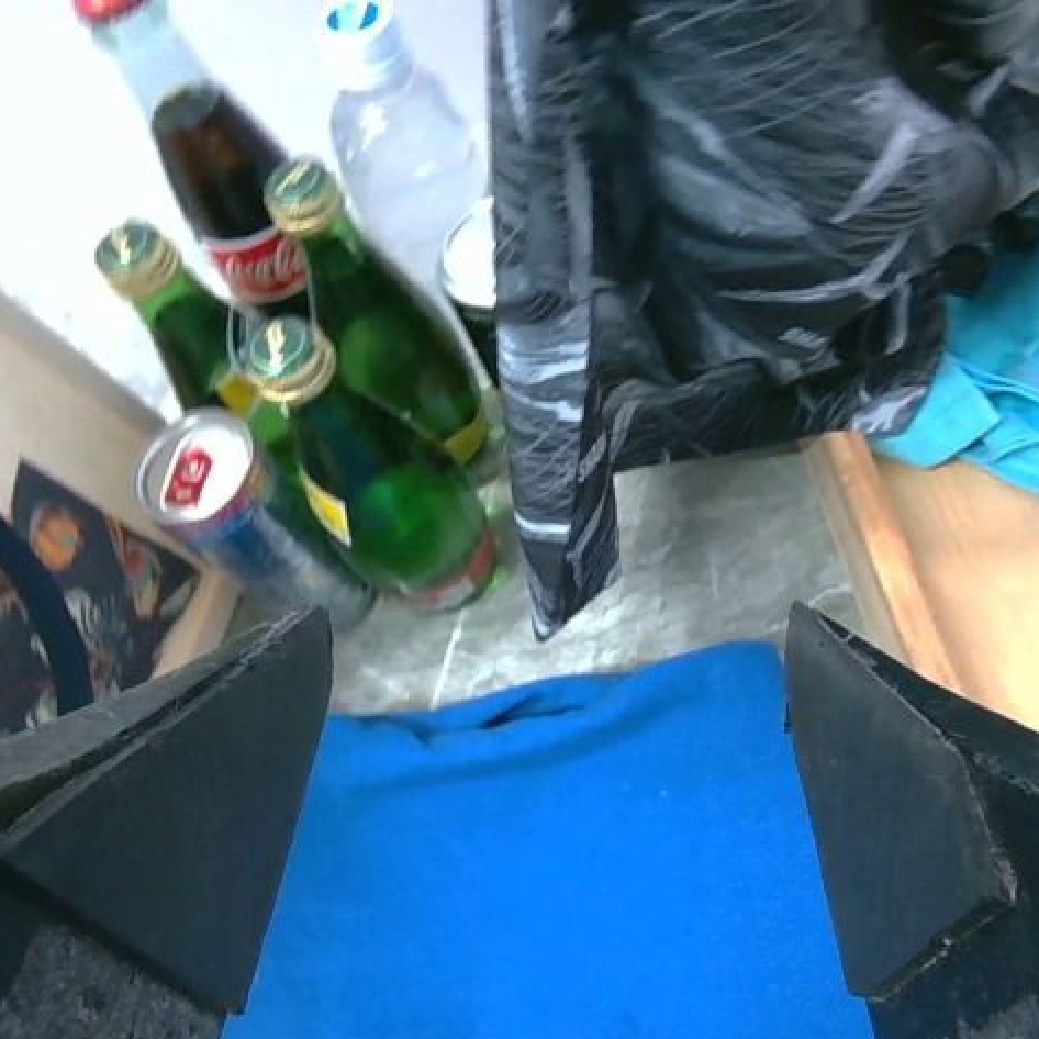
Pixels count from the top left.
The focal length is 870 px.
Would the green Perrier bottle at pixel (x=403, y=515) have to move rightward in the image to sit directly above or below the beverage at pixel (x=194, y=328)?
Answer:
no
Which side edge, left or right, would the dark cola bottle at pixel (x=218, y=152) leave the frame through if it took the shortest horizontal path out?
Answer:
left
If this photo were flipped top-to-bottom, would the can at pixel (x=211, y=488) appear to the left or right of the green Perrier bottle at pixel (x=403, y=515)?
Answer:
left
A curtain is lowered over the photo from its top edge. Which of the dark cola bottle at pixel (x=218, y=152) or the beverage at pixel (x=194, y=328) gets covered first?
Answer:
the dark cola bottle
